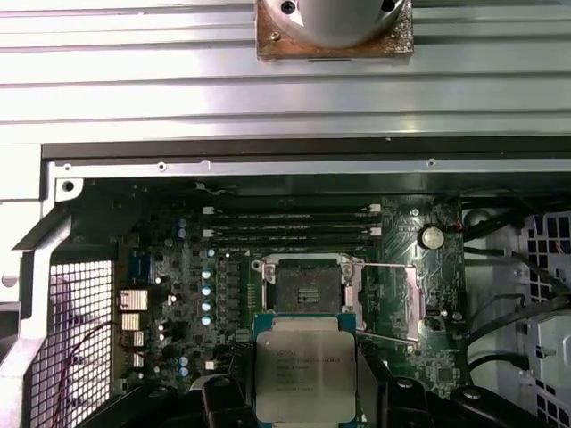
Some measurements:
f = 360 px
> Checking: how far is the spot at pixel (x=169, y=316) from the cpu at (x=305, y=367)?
210 mm
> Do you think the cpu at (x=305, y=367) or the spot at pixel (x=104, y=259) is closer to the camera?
The cpu at (x=305, y=367)
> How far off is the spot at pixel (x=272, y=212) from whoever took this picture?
327 mm
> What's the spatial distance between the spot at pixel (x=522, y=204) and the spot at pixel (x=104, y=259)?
374 mm
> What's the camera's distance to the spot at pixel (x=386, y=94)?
354 mm
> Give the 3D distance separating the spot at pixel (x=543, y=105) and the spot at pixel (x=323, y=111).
218 mm
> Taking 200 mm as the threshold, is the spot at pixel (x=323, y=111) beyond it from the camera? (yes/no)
Yes
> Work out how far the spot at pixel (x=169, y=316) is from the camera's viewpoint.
323 mm
